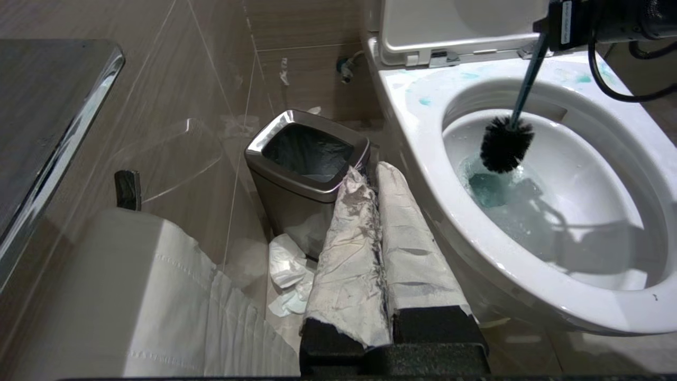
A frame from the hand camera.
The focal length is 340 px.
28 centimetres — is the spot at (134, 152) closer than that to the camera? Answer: No
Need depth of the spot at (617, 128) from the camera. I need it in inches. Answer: Roughly 21.3 inches
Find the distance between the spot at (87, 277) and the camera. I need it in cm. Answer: Roughly 17.8 centimetres
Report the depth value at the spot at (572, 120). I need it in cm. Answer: Roughly 61.0 centimetres
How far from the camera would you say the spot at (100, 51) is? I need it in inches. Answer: Roughly 5.9 inches
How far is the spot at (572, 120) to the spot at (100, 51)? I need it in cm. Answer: Roughly 69.3 centimetres
